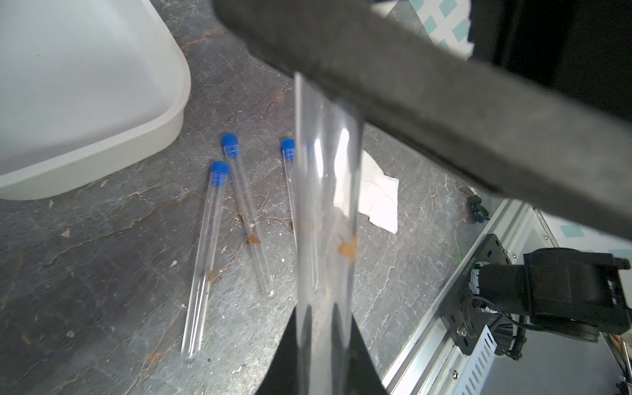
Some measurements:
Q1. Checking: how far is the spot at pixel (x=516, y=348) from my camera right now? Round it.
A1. Approximately 34 centimetres.

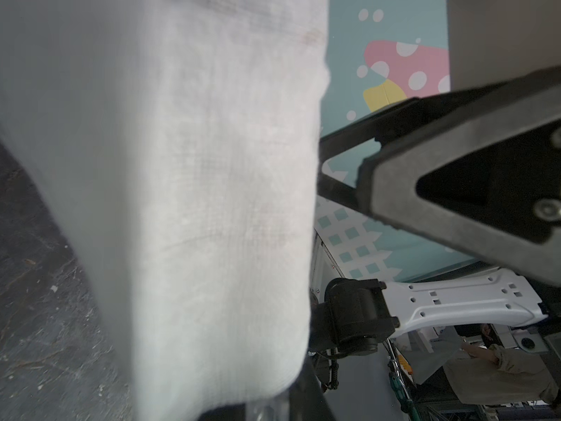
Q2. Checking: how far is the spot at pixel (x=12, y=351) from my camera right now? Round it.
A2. Approximately 14 centimetres.

